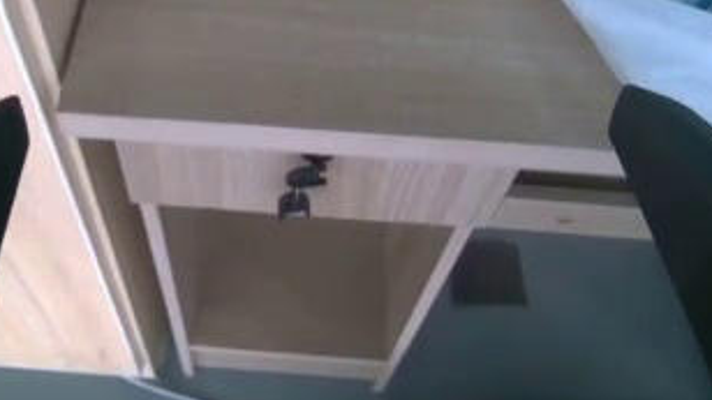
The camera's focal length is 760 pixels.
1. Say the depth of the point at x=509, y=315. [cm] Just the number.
124.1
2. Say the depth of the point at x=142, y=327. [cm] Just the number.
90.6
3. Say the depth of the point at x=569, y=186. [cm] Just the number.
61.8
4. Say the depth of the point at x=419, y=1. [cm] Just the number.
56.5
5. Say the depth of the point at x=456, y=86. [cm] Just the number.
52.9
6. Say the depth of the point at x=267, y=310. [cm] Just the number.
106.0
